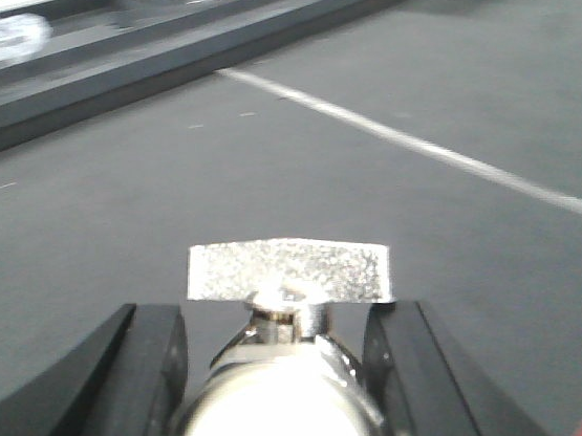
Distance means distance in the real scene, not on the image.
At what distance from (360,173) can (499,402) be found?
2.311 ft

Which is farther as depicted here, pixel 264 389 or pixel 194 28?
pixel 194 28

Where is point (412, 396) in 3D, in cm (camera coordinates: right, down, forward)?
(2.0, 2.9, 8.7)

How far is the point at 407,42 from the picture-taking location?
123.3 centimetres

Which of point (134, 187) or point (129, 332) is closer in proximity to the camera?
point (129, 332)

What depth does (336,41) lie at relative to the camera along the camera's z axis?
1258 millimetres

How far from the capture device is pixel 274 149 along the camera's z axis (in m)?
0.850

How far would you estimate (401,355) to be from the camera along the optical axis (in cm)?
9.9

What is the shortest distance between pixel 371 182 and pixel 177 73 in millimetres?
553

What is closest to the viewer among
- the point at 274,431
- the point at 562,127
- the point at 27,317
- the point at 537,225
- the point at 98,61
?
the point at 274,431

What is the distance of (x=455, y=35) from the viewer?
1.261 metres

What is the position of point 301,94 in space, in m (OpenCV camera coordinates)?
(0.021, -0.241, 1.007)

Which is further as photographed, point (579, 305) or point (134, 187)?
point (134, 187)

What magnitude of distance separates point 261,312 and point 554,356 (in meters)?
0.486

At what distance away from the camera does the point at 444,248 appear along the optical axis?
2.116ft

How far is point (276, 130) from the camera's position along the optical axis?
89.9 centimetres

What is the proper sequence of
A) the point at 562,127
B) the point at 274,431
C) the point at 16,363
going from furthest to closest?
the point at 562,127, the point at 16,363, the point at 274,431

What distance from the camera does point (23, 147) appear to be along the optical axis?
905 millimetres

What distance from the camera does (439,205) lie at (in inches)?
28.06

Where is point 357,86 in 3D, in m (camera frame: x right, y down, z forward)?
(0.133, -0.264, 1.037)

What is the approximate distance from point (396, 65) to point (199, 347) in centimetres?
81.4

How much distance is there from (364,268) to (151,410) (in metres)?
0.056

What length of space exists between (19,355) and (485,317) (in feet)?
1.578
